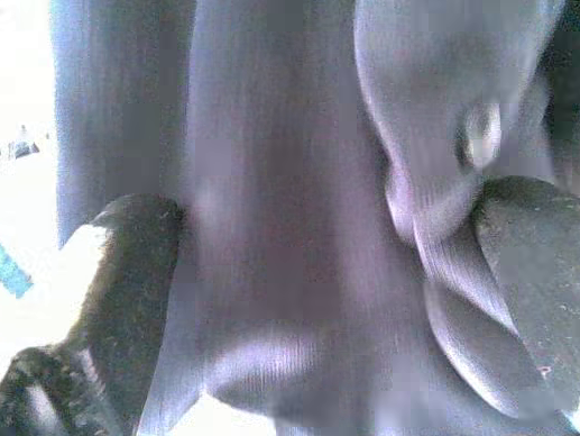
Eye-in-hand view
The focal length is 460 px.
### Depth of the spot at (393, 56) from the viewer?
approx. 6.8 centimeters

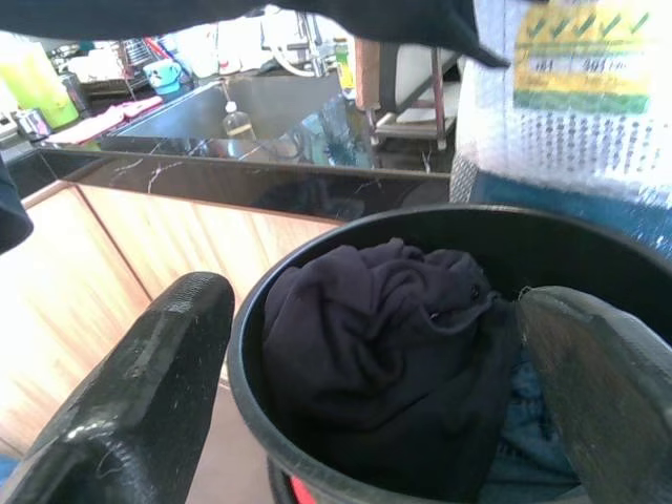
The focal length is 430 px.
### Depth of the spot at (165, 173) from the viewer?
approx. 85.3 centimeters

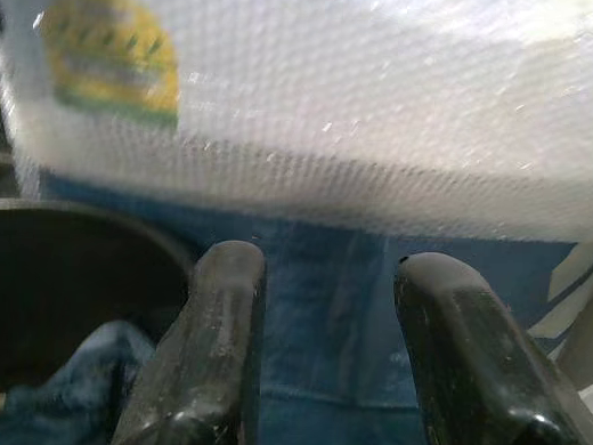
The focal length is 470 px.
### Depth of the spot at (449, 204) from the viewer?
approx. 34.3 centimeters

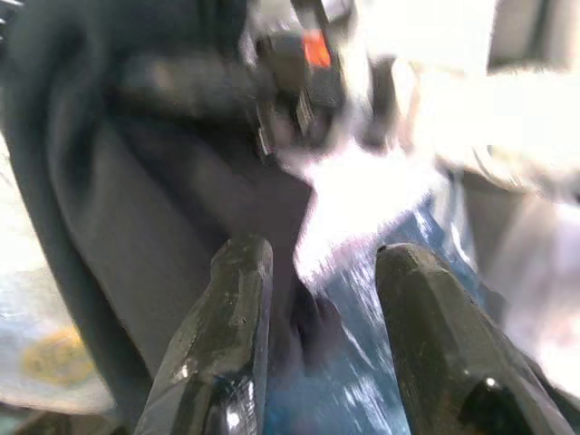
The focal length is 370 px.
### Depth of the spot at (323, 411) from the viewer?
approx. 47.2 centimeters

